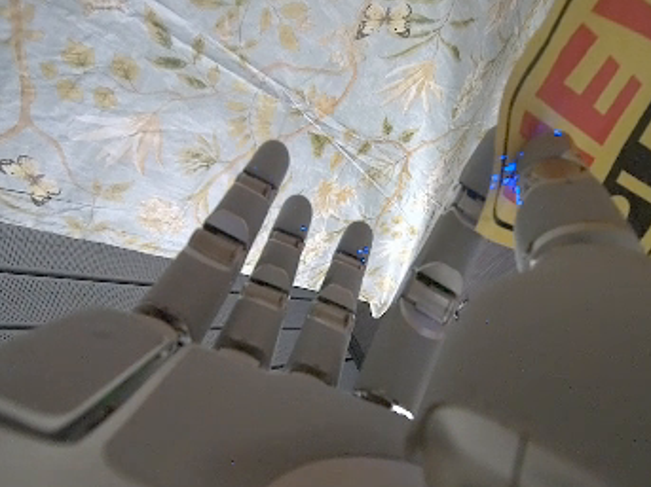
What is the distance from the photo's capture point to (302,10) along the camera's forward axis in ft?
1.853

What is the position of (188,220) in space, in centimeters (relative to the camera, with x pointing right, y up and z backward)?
(-23.5, 3.4, -73.9)

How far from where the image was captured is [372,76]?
0.672 meters

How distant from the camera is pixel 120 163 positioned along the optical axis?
24.32 inches

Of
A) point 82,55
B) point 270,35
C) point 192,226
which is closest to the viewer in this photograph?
point 82,55

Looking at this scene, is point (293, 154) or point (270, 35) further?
point (293, 154)

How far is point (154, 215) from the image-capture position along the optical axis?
70.2 cm

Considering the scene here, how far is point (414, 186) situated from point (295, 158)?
0.948 feet

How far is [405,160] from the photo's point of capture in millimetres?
830

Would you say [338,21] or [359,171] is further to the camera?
[359,171]

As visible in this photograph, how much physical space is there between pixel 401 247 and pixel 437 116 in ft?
1.170

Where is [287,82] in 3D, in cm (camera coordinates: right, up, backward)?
(-5.4, 21.4, -63.3)

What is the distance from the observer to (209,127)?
632 millimetres

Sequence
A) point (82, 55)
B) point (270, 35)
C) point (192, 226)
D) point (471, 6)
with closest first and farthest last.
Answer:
point (82, 55) < point (270, 35) < point (471, 6) < point (192, 226)

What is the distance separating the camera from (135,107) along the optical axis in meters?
0.572

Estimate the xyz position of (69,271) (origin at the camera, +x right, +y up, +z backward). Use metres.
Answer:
(-0.801, -0.086, -1.335)

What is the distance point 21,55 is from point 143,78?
12.3cm

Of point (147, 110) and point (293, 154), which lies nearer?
point (147, 110)

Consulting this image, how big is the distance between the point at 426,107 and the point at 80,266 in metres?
1.144

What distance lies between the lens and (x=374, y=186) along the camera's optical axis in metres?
0.865

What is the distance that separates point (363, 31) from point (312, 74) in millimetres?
90

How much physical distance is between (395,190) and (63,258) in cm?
105.2

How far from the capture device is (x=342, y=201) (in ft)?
2.823
